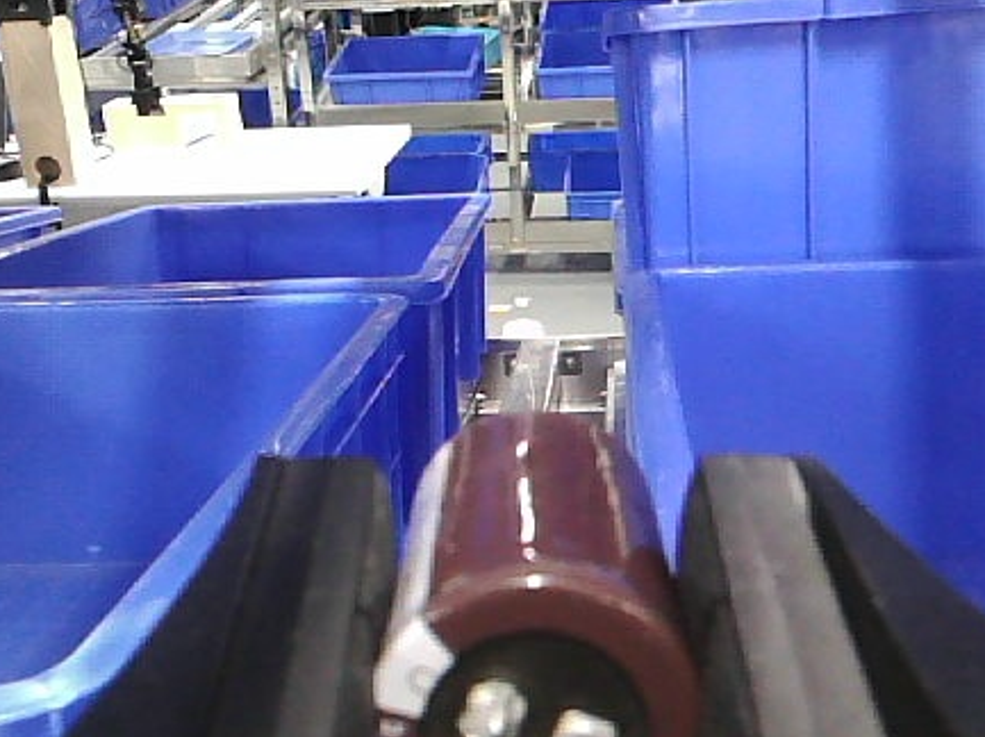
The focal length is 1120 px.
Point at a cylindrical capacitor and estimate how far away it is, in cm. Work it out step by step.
Location: (540, 519)
Endpoints: (392, 613), (676, 613)
Size in the image = 676 - 392 = 284 px
True size ≈ 2.5 cm
Distance from the camera = focal length × true size / size in the image = 1120 × 2.5 / 284 = 9.9 cm
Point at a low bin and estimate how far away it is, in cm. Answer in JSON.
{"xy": [103, 403], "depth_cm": 64.0}
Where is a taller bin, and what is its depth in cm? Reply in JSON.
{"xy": [922, 108], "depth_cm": 59.4}
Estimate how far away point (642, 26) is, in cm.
59.8
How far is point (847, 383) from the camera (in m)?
0.59
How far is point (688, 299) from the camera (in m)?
0.59
